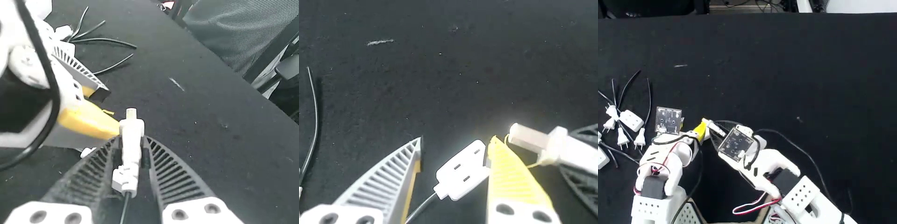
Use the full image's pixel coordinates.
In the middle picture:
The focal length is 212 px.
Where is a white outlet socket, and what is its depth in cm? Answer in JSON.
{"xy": [462, 170], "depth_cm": 17.3}
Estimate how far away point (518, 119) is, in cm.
22.3
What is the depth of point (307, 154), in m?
0.20
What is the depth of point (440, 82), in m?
0.25
